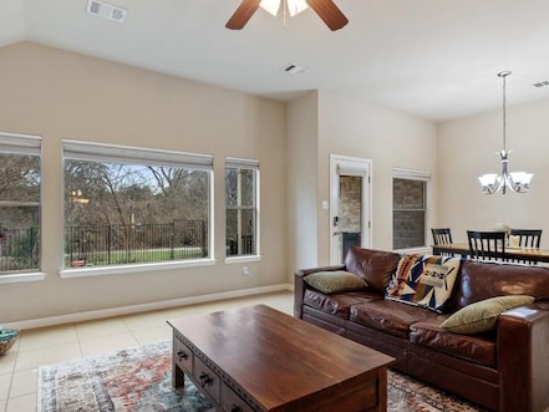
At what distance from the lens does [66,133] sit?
409cm

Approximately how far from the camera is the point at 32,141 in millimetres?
3955

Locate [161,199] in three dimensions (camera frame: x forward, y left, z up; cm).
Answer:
(480, 151, 7)

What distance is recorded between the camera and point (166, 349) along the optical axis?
10.4 feet

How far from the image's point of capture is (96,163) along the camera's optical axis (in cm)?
437

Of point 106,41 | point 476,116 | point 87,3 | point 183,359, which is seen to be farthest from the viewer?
point 476,116

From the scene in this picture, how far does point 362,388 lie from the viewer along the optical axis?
1.74 m

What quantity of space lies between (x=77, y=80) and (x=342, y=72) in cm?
315

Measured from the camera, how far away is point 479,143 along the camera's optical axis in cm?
623

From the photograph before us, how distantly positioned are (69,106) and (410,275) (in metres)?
4.06

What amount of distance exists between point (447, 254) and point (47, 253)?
4.98m

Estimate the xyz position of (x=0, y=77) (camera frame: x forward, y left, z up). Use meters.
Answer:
(3.78, 2.80, 1.30)

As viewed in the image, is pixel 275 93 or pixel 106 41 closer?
pixel 106 41

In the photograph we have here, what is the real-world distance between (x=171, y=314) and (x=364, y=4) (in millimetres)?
3876

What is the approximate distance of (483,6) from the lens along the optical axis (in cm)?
310

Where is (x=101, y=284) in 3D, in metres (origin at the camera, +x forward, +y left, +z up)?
(4.25, 2.06, -0.94)

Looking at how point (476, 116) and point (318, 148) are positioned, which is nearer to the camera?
point (318, 148)

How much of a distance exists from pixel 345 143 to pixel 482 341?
3.86 meters

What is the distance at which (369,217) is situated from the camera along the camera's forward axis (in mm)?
5746

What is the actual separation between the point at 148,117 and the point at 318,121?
2298 mm

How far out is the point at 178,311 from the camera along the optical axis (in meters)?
4.44

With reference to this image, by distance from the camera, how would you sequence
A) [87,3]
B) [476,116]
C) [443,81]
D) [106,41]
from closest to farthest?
[87,3], [106,41], [443,81], [476,116]

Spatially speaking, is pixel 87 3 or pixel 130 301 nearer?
pixel 87 3
